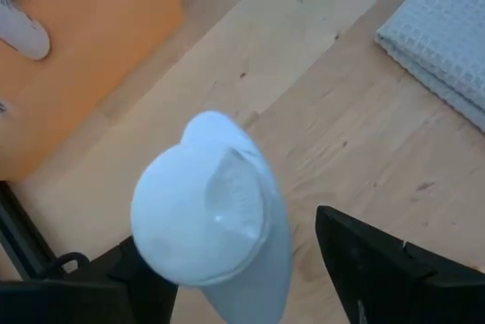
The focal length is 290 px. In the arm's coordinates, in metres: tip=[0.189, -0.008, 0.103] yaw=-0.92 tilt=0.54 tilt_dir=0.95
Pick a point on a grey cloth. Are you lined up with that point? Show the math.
Grey cloth: pixel (442, 36)
Spot straight below the gripper: (249, 215)
Offset right in the picture ≈ 0.131 m
Offset up in the picture ≈ 0.124 m
Picture right, in the arm's axes = (cos(yaw), sin(yaw)) = (cos(-0.92), sin(-0.92)) = (0.606, -0.796)
Picture up, in the arm's axes = (-sin(yaw), cos(yaw)) = (0.796, 0.606)
Move = offset right · picture right + offset up · picture up = 0.131 · (0.606, -0.796) + 0.124 · (0.796, 0.606) = (0.178, -0.029) m
Target = tip + move = (0.189, -0.008) + (0.178, -0.029) = (0.367, -0.037) m
Distance to move = √(0.178² + (-0.029)²) = 0.180 m
Lined up (within 0.02 m)? 0.180 ≥ 0.02, so no
